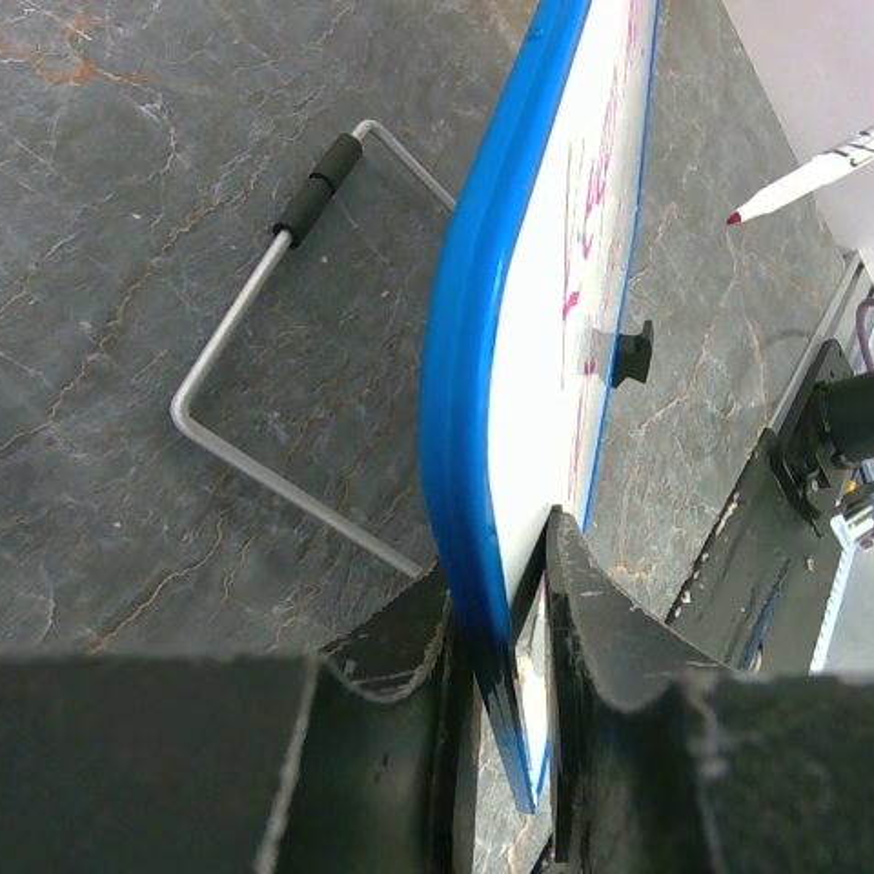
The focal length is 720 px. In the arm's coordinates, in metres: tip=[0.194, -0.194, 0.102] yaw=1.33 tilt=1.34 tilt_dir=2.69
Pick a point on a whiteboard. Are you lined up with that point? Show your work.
Whiteboard: pixel (494, 286)
Going straight down, the gripper lands at: (299, 596)
Error right in the picture ≈ -0.061 m (measured parallel to the ground, though from here the point appears right of the landing spot)
Error up in the picture ≈ -0.002 m
Picture right, in the arm's axes = (cos(yaw), sin(yaw)) = (cos(1.33), sin(1.33)) = (0.238, 0.971)
Picture up, in the arm's axes = (-sin(yaw), cos(yaw)) = (-0.971, 0.238)
Move = error right × picture right + error up × picture up = -0.061 × (0.238, 0.971) + (-0.002) × (-0.971, 0.238) = (-0.013, -0.060) m
Goal = tip + move = (0.194, -0.194) + (-0.013, -0.060) = (0.181, -0.254) m
Length of the move = √((-0.013)² + (-0.060)²) = 0.061 m
Lined up (within 0.02 m)? 0.061 ≥ 0.02, so no
